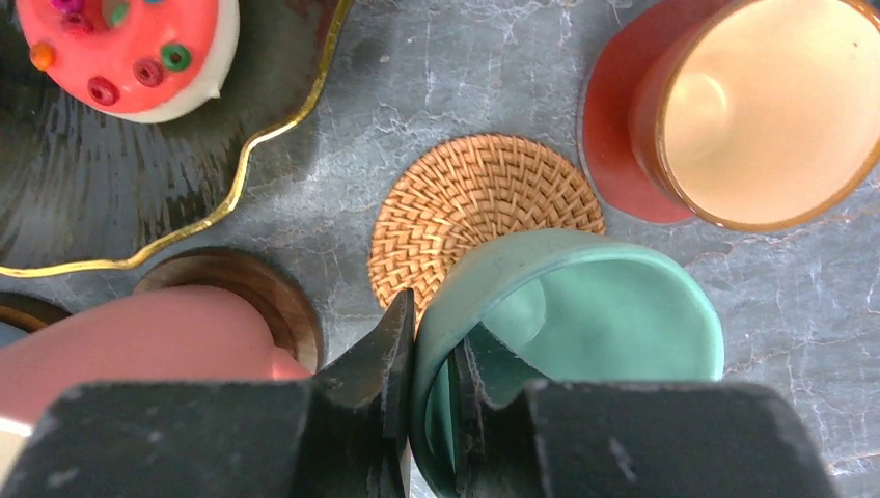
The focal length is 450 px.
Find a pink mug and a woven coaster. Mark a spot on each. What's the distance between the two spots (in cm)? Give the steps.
Pink mug: pixel (156, 332), depth ≈ 13.4 cm
Woven coaster: pixel (467, 197), depth ≈ 18.2 cm
Gap in the image plane ≈ 10.7 cm
Depth gap = 18.2 − 13.4 = 4.8 cm
Total distance = √(gap in the image plane² + depth gap²) = √(10.7² + 4.8²) = 11.7 cm
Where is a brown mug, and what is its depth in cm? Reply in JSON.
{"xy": [768, 104], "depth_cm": 13.8}
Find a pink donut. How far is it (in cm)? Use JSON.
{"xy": [136, 42], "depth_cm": 13.0}
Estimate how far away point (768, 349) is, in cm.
20.3
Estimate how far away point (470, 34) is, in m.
0.168
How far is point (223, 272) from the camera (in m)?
0.190
